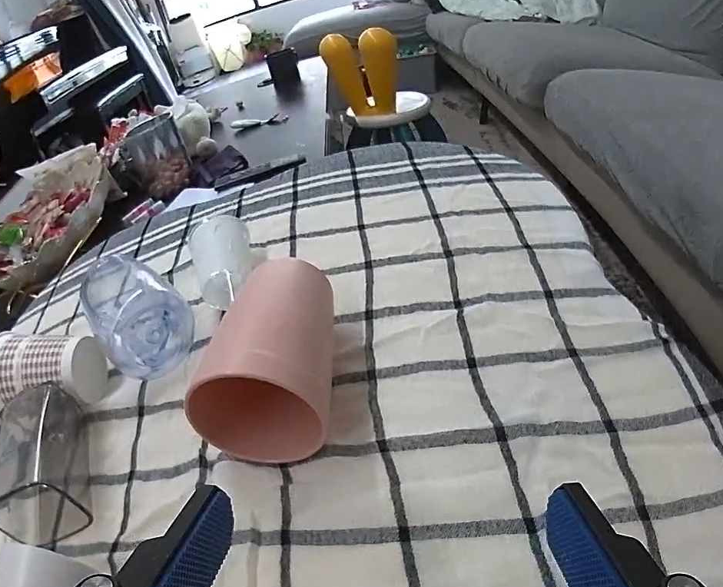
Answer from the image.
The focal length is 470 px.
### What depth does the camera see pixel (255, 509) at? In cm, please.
Maybe 22.1 cm.

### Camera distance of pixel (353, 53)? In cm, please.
Its depth is about 121.5 cm.

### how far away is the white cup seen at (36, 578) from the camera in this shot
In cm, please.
I'd estimate 14.7 cm.

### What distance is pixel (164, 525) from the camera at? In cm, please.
Maybe 22.4 cm.

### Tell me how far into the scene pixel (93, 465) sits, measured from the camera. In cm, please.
The camera is 26.7 cm from pixel (93, 465).

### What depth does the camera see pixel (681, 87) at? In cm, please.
I'd estimate 77.2 cm.

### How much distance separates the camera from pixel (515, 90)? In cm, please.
Estimated at 109.7 cm.

